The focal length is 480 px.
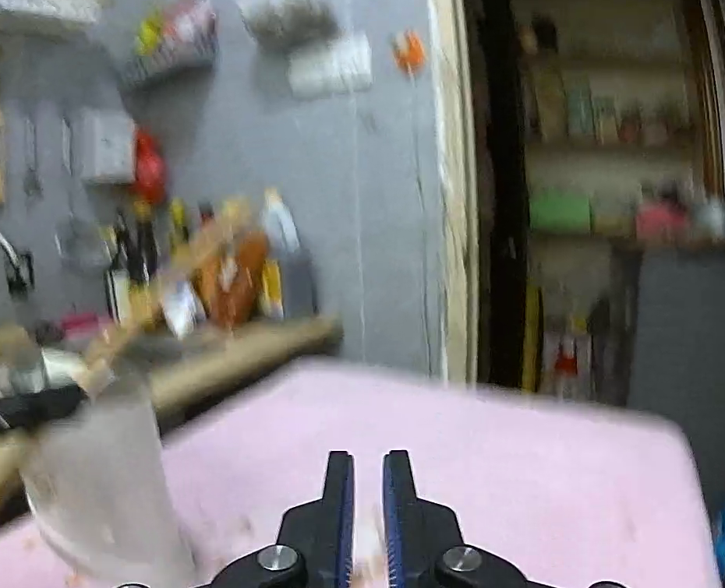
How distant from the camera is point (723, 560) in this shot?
2.489 ft

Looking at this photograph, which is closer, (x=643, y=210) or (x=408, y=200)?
(x=408, y=200)

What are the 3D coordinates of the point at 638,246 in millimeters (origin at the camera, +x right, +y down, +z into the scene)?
(682, -132, 1046)

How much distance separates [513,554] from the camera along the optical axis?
26.4 cm

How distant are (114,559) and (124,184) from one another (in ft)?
3.370

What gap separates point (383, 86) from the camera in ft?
2.738

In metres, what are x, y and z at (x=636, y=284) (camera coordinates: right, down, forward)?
(0.666, -0.036, 1.034)

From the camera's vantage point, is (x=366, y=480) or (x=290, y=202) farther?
(x=290, y=202)

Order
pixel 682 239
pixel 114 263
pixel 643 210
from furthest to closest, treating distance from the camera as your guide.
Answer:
1. pixel 643 210
2. pixel 682 239
3. pixel 114 263

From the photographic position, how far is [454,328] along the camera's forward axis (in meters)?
0.863

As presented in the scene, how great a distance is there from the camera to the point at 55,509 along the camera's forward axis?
9.33 inches

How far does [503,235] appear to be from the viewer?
1.559m

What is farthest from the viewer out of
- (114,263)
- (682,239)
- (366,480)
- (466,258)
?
(682,239)

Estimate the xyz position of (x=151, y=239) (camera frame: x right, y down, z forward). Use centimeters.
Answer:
(-42.8, -11.8, 91.0)

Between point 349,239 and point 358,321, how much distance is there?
16.0 centimetres

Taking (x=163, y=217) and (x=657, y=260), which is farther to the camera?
(x=163, y=217)

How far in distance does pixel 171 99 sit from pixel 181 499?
3.388 feet

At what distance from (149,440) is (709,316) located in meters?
1.173

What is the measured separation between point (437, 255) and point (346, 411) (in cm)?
43.7

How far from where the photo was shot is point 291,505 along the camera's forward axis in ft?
1.103

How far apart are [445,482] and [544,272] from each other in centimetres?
177.7

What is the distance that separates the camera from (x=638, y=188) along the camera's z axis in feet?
5.798

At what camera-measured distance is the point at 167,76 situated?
101.3cm
